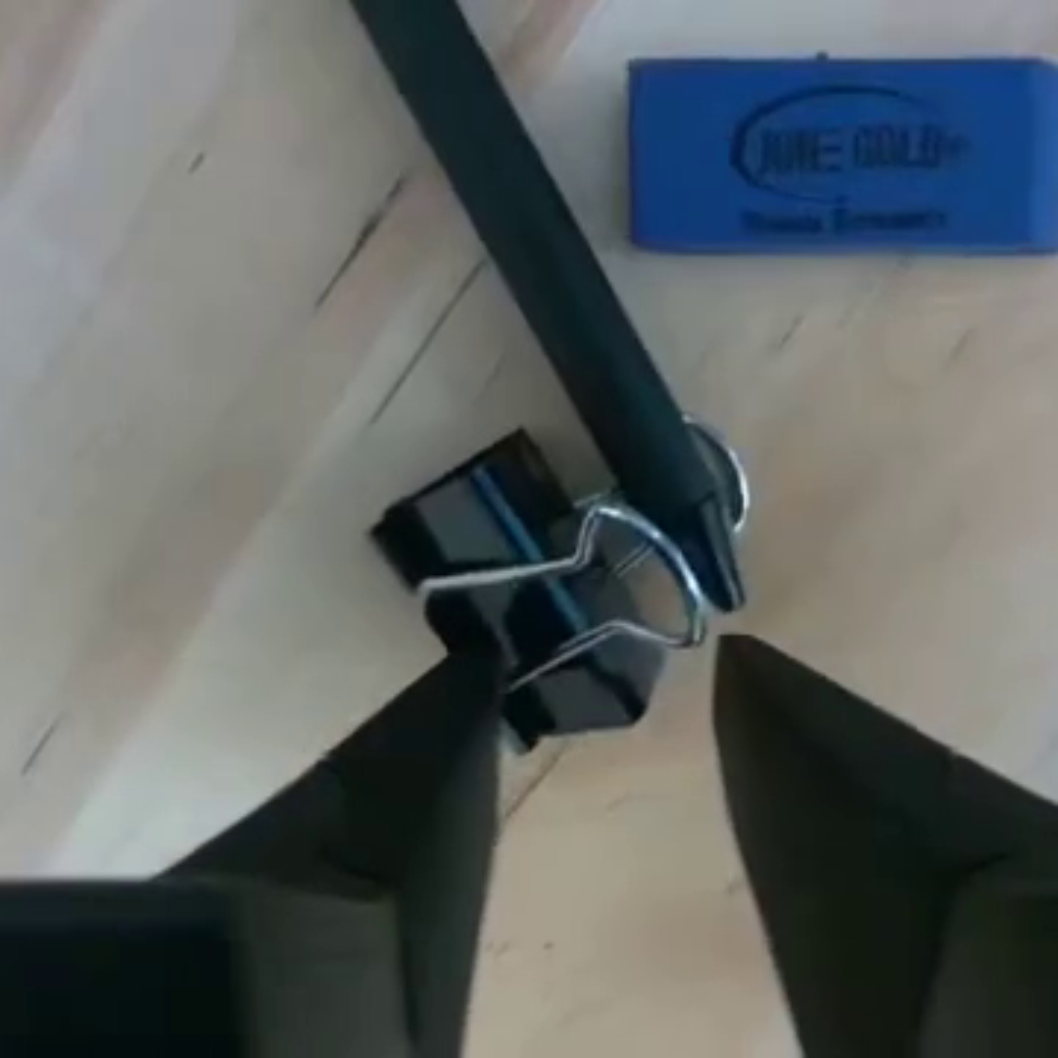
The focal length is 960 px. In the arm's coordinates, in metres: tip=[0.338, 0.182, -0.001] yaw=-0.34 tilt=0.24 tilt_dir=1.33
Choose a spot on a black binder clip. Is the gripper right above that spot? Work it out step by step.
Black binder clip: at (539, 589)
Going straight down, the gripper lands at: (630, 694)
Offset right in the picture ≈ -0.011 m
Offset up in the picture ≈ 0.013 m
Picture right, in the arm's axes = (cos(yaw), sin(yaw)) = (cos(-0.34), sin(-0.34)) = (0.943, -0.333)
Picture up, in the arm's axes = (-sin(yaw), cos(yaw)) = (0.333, 0.943)
Move = offset right * picture right + offset up * picture up = -0.011 * (0.943, -0.333) + 0.013 * (0.333, 0.943) = (-0.006, 0.016) m
Target = tip + move = (0.338, 0.182) + (-0.006, 0.016) = (0.332, 0.198) m
Length of the move = sqrt((-0.006)^2 + 0.016^2) = 0.017 m
Lined up (within 0.02 m)? 0.017 < 0.02, so yes
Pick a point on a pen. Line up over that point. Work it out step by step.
Pen: at (527, 204)
Going straight down, the gripper lands at: (630, 694)
Offset right in the picture ≈ -0.013 m
Offset up in the picture ≈ 0.054 m
Picture right, in the arm's axes = (cos(yaw), sin(yaw)) = (cos(-0.34), sin(-0.34)) = (0.943, -0.333)
Picture up, in the arm's axes = (-sin(yaw), cos(yaw)) = (0.333, 0.943)
Move = offset right * picture right + offset up * picture up = -0.013 * (0.943, -0.333) + 0.054 * (0.333, 0.943) = (0.006, 0.055) m
Target = tip + move = (0.338, 0.182) + (0.006, 0.055) = (0.344, 0.237) m
Length of the move = sqrt(0.006^2 + 0.055^2) = 0.055 m
Already lined up (within 0.02 m)? 0.055 >= 0.02, so no
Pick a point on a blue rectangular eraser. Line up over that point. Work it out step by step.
Blue rectangular eraser: at (844, 154)
Going straight down, the gripper lands at: (630, 694)
Offset right in the picture ≈ 0.021 m
Offset up in the picture ≈ 0.060 m
Picture right, in the arm's axes = (cos(yaw), sin(yaw)) = (cos(-0.34), sin(-0.34)) = (0.943, -0.333)
Picture up, in the arm's axes = (-sin(yaw), cos(yaw)) = (0.333, 0.943)
Move = offset right * picture right + offset up * picture up = 0.021 * (0.943, -0.333) + 0.060 * (0.333, 0.943) = (0.040, 0.050) m
Target = tip + move = (0.338, 0.182) + (0.040, 0.050) = (0.378, 0.232) m
Length of the move = sqrt(0.040^2 + 0.050^2) = 0.064 m
Already lined up (within 0.02 m)? 0.064 >= 0.02, so no
